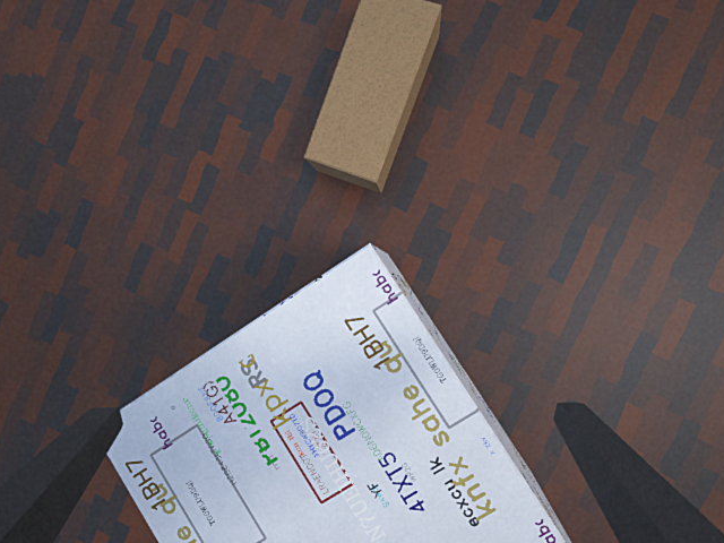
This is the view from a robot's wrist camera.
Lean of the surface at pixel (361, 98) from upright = 90 deg
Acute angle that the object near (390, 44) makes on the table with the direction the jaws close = 70 deg
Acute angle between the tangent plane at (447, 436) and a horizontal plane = 0 deg
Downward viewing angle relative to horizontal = 83 deg
